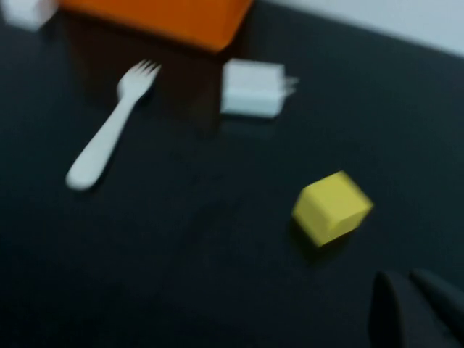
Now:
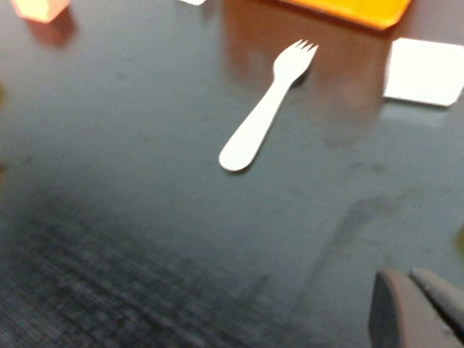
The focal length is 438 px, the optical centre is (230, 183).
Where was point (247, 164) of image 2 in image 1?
[93, 184]
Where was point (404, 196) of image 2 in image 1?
[241, 199]
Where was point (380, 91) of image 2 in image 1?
[218, 109]
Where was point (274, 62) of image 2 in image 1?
[119, 84]
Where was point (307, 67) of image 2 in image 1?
[150, 86]
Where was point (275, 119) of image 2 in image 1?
[122, 137]
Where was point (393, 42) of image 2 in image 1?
[226, 63]
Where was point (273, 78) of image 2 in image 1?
[120, 96]
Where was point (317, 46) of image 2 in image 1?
[159, 66]
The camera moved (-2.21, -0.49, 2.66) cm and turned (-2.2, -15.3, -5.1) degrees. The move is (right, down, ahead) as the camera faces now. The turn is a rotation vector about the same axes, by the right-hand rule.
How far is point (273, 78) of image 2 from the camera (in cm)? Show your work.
In image 1: (120, 96)
Lens distortion: small
Corrected for the turn = (120, 96) rotated by (2.2, 15.3, 5.1) degrees = (247, 77)
Disparity in x = 247 − 273 = -26 px
Pixels from centre = 247 − 230 = 17 px
Depth = (focal length × move right − pixels from centre × move ahead) / disparity = (438 × (-2.21) − 17 × 2.66) / (-26) = (-967.98 − 45.22) / (-26) = -1013.2 / (-26) = 39.0 cm
